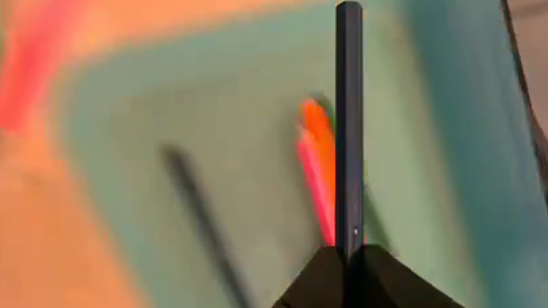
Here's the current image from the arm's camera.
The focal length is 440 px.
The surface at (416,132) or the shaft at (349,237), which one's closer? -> shaft at (349,237)
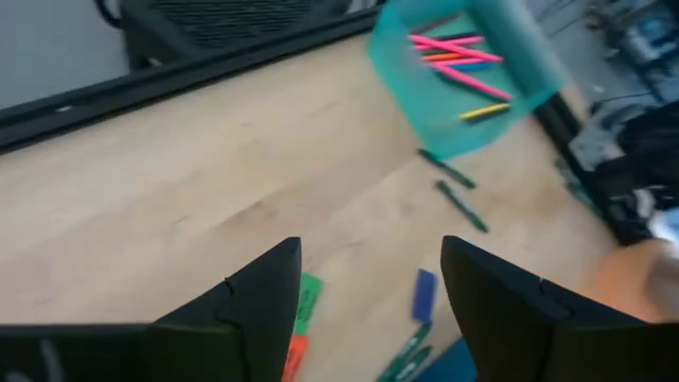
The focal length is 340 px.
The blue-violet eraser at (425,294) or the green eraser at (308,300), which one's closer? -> green eraser
